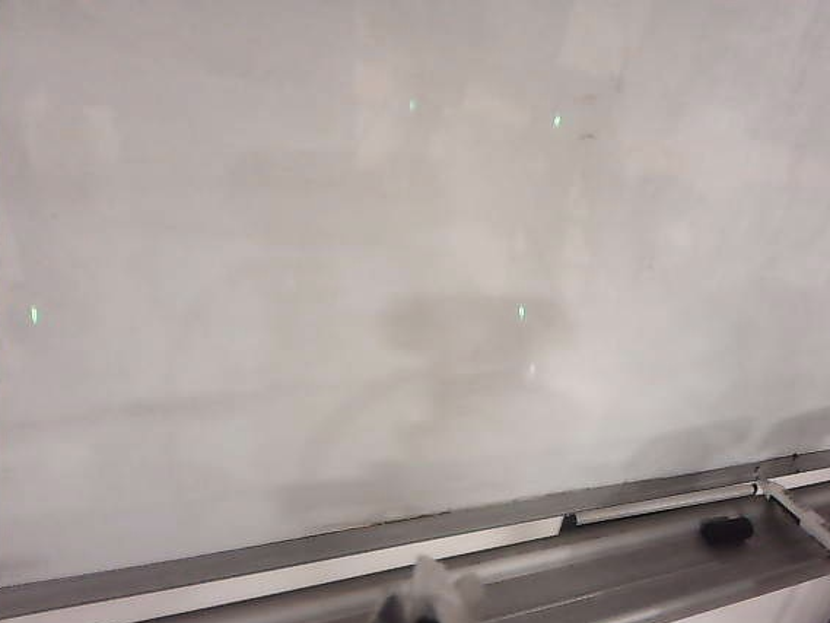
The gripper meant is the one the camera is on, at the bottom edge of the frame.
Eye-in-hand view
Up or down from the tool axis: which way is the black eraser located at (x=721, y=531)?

Down

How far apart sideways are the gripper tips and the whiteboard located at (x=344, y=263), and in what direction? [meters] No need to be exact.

Left by 0.04 meters

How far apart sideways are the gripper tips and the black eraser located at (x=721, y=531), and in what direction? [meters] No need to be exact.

Right by 0.18 meters

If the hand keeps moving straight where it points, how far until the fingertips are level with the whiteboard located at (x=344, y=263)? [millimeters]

About 180 millimeters

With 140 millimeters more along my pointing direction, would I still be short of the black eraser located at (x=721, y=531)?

Yep

